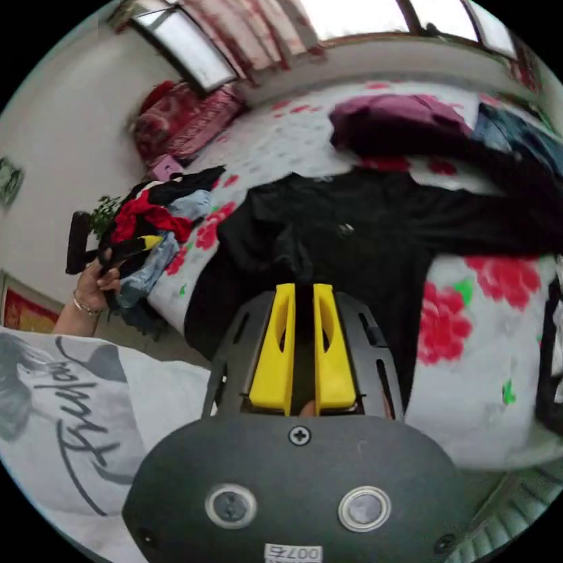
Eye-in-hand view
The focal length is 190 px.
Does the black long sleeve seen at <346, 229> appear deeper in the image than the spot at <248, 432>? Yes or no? yes
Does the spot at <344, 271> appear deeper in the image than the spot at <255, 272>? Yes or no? no
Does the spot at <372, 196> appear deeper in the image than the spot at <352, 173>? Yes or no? no
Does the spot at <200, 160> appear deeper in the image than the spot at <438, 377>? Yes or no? yes
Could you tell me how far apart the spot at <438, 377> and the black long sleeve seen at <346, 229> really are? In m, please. Between the spot at <438, 377> and the black long sleeve seen at <346, 229>, the distance is 0.358 metres.
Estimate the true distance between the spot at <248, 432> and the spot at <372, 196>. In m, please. Measured point to point, the spot at <248, 432> and the spot at <372, 196> are 0.521 metres apart.
